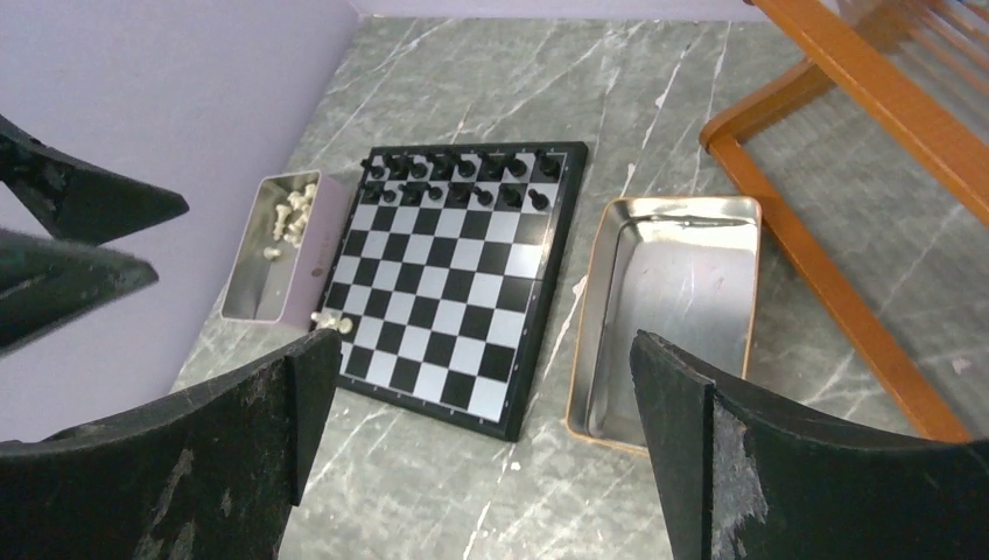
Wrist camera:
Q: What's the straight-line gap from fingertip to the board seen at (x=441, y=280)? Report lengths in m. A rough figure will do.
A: 0.36m
